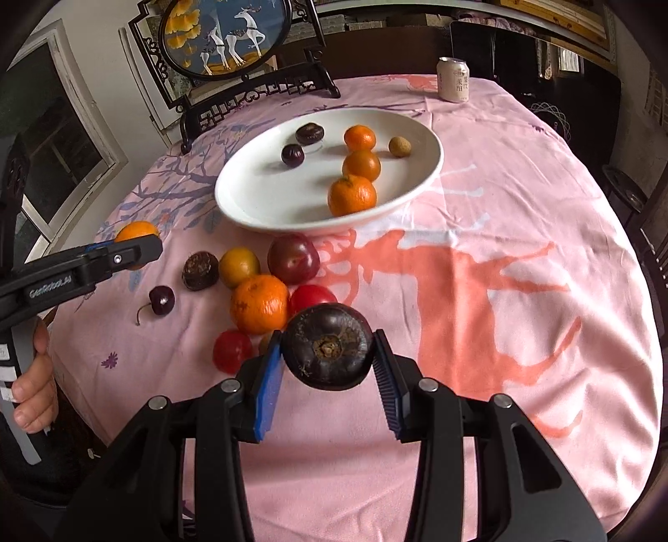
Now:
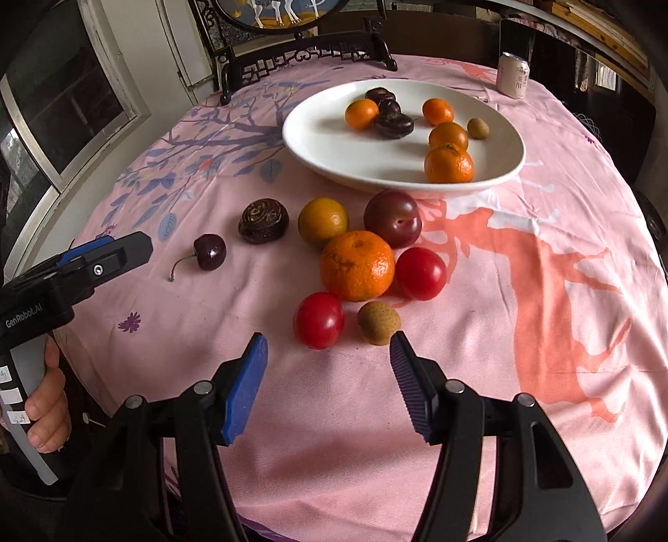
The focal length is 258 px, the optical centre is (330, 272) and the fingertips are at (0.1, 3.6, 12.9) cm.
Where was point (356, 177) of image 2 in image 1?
[263, 226]
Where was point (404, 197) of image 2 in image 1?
[298, 239]
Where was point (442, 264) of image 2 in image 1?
[331, 295]
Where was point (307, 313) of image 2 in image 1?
[219, 346]
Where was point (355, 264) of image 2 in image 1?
[247, 305]
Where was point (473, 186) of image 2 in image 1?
[376, 211]
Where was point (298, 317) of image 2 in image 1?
[214, 351]
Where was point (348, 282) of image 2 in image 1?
[245, 320]
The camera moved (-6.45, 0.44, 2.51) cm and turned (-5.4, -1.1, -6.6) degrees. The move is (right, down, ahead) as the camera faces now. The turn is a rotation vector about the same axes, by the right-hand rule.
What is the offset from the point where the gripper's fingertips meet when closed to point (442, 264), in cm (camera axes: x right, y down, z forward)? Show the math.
Same point in image 1: (331, 295)
Lens distortion: too large to triangulate
Depth by eye: about 14.3 cm
Right of the camera: about 6.7 cm
Down from the camera: about -0.5 cm
Offset = (right, down, depth) - fingertips = (6.7, -0.5, 14.3) - (0.1, 3.6, 12.9) = (6.6, -4.1, 1.4) cm
Between the fingers? no
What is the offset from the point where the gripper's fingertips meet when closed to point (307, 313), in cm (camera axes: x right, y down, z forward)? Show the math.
Same point in image 1: (219, 346)
Lens distortion: too large to triangulate
Depth by eye: about 13.8 cm
Right of the camera = (x - centre x) * depth / focal length = (307 - 330) * 13.8 / 258 = -1.2 cm
Down from the camera = (y - centre y) * depth / focal length = (313 - 272) * 13.8 / 258 = 2.2 cm
Offset = (right, down, depth) - fingertips = (-1.2, 2.2, 13.8) - (0.1, 3.6, 12.9) = (-1.3, -1.4, 0.9) cm
Between the fingers? maybe
